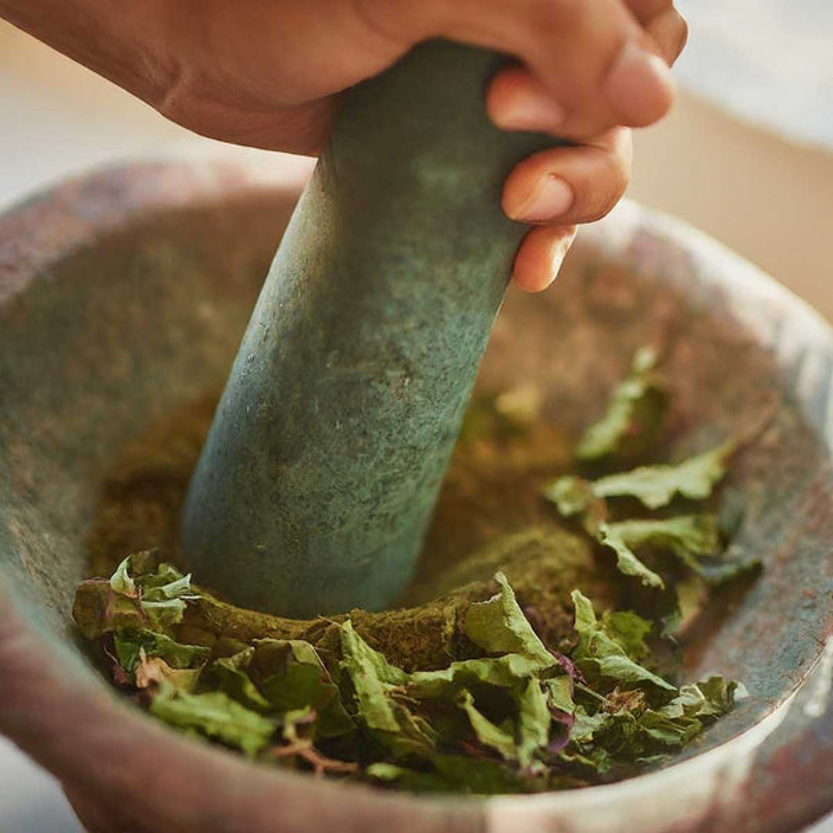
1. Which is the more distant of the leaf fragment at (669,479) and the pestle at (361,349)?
The leaf fragment is deeper.
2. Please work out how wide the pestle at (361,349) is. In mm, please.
It measures about 41 millimetres.
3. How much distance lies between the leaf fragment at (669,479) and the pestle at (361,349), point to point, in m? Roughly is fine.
About 0.09 metres, straight-line.
